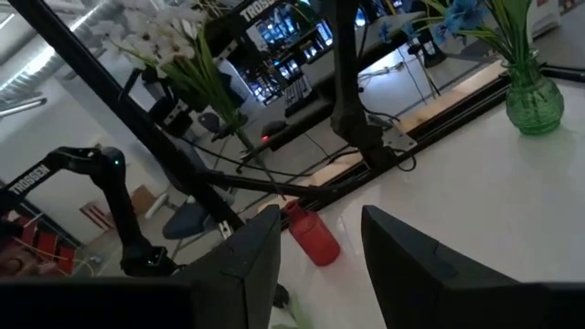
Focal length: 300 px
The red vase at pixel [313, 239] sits 0.415 m from the gripper's fingertips.
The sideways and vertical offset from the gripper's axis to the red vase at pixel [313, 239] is 0.022 m to the right and 0.241 m down.
